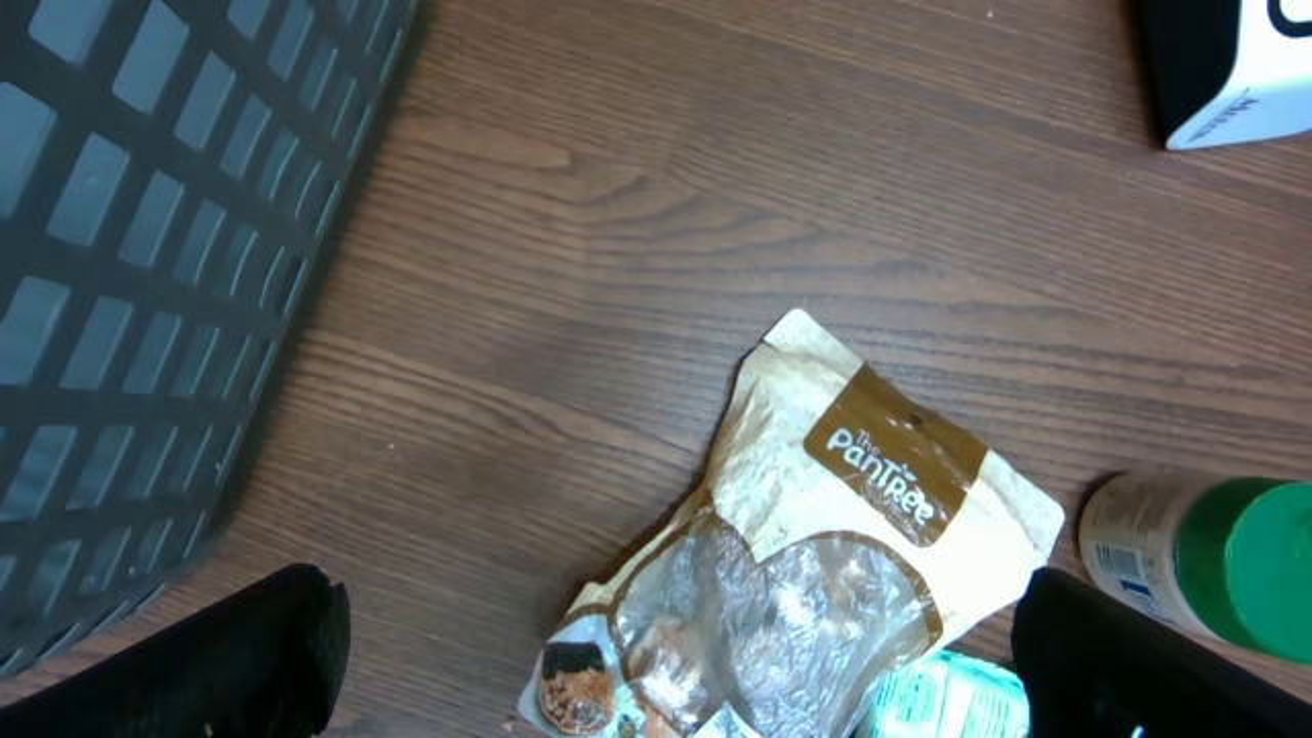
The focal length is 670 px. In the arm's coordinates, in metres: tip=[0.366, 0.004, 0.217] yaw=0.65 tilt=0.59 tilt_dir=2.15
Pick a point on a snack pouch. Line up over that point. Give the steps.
Snack pouch: at (857, 534)
Spot straight below the gripper: (633, 503)
Error right in the image ≈ 0.095 m
Error up in the image ≈ -0.009 m
Image right, in the arm's axes = (cos(yaw), sin(yaw)) = (cos(0.65), sin(0.65)) = (0.796, 0.605)
Image up, in the arm's axes = (-sin(yaw), cos(yaw)) = (-0.605, 0.796)
Move = error right × image right + error up × image up = 0.095 × (0.796, 0.605) + (-0.009) × (-0.605, 0.796) = (0.081, 0.050) m
Target = tip + move = (0.366, 0.004) + (0.081, 0.050) = (0.447, 0.054) m
Distance to move = √(0.081² + 0.050²) = 0.095 m
Already lined up (within 0.02 m)? 0.095 ≥ 0.02, so no
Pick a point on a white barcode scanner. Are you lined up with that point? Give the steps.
White barcode scanner: at (1226, 44)
Spot straight below the gripper: (633, 503)
Error right in the image ≈ 0.262 m
Error up in the image ≈ 0.209 m
Image right, in the arm's axes = (cos(yaw), sin(yaw)) = (cos(0.65), sin(0.65)) = (0.796, 0.605)
Image up, in the arm's axes = (-sin(yaw), cos(yaw)) = (-0.605, 0.796)
Move = error right × image right + error up × image up = 0.262 × (0.796, 0.605) + 0.209 × (-0.605, 0.796) = (0.082, 0.325) m
Target = tip + move = (0.366, 0.004) + (0.082, 0.325) = (0.448, 0.329) m
Distance to move = √(0.082² + 0.325²) = 0.335 m
Lined up (within 0.02 m)? 0.335 ≥ 0.02, so no
